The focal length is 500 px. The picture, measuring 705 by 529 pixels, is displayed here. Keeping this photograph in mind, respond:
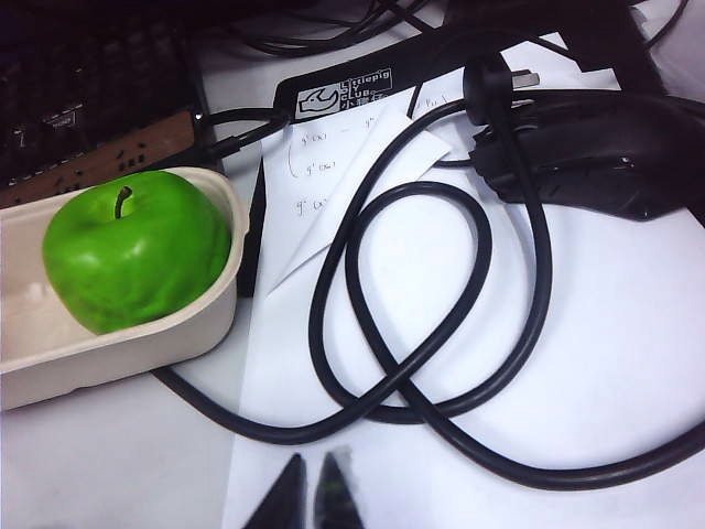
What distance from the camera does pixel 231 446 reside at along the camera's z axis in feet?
0.722

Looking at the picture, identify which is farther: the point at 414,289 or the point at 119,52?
the point at 119,52

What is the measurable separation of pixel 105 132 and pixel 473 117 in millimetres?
237

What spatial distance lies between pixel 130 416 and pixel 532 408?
184mm

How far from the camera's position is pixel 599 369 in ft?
0.685

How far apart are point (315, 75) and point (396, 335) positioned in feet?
0.815

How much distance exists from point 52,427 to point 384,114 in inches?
10.40

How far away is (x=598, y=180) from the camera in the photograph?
247mm

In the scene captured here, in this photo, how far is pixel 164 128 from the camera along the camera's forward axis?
1.041ft

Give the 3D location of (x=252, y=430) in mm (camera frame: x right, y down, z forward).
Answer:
(-45, 72, 215)

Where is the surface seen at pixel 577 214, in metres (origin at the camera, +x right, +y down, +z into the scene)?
(0.113, -0.025, 0.260)

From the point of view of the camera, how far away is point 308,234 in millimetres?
289

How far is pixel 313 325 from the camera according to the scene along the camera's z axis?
0.803 feet

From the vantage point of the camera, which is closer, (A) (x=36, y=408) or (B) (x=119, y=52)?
(A) (x=36, y=408)

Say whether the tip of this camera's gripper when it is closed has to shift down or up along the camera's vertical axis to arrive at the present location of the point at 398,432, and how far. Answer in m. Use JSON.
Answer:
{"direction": "down", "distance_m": 0.033}

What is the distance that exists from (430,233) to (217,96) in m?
0.240

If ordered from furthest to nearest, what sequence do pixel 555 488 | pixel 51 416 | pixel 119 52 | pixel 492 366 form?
pixel 119 52
pixel 51 416
pixel 492 366
pixel 555 488

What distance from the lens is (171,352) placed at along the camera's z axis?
234 mm

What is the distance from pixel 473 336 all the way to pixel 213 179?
5.84 inches

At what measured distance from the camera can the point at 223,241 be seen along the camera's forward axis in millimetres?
234

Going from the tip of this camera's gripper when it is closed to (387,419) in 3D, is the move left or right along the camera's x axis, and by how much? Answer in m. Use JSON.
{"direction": "right", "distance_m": 0.021}

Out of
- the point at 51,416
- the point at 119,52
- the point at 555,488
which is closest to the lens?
the point at 555,488

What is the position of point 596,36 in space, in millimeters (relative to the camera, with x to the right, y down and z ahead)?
(157, -149, 332)

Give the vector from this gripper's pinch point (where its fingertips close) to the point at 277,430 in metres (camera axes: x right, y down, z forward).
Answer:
(-0.026, 0.034, 0.117)

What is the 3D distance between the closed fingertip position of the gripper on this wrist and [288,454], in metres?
0.127

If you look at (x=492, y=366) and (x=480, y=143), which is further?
(x=480, y=143)

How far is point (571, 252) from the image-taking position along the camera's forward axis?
0.809 ft
